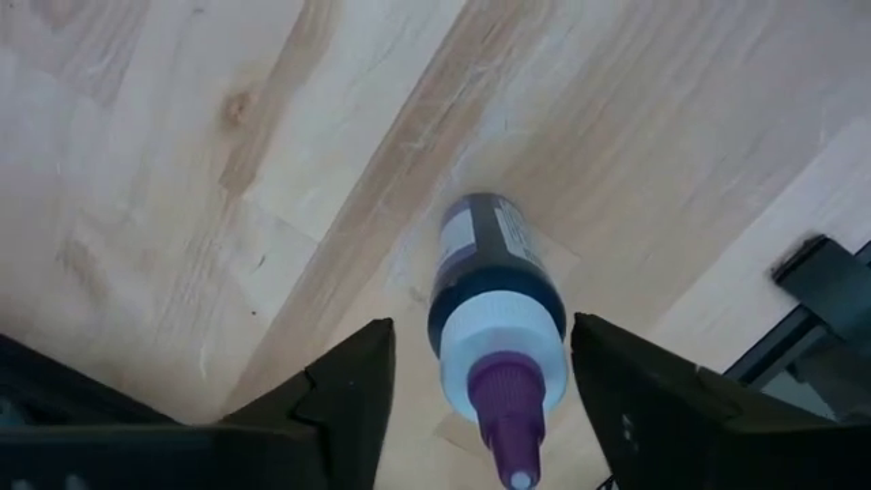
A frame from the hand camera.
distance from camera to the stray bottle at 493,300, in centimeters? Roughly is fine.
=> 11
